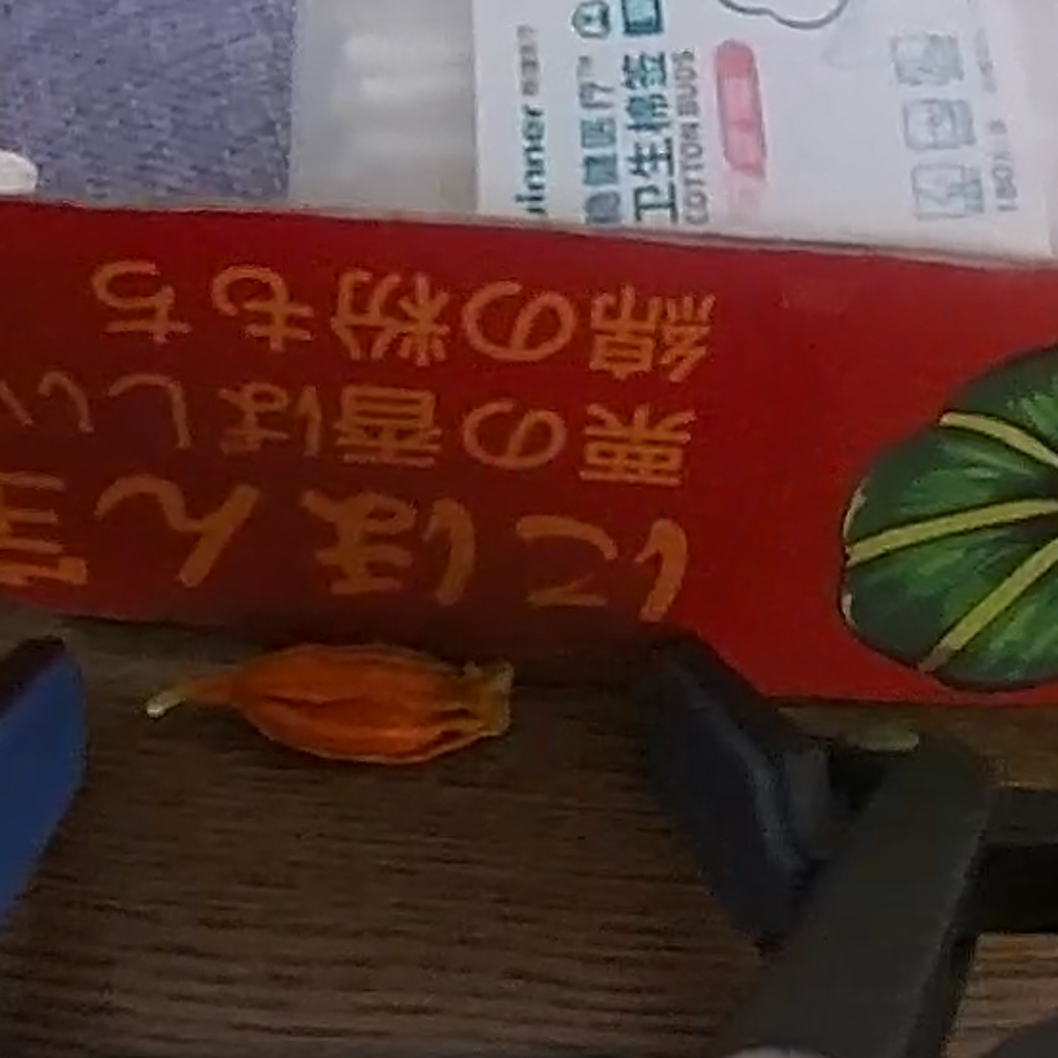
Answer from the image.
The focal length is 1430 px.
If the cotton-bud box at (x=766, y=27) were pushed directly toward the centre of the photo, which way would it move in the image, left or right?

left

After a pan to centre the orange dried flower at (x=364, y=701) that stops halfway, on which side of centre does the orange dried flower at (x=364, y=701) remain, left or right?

left

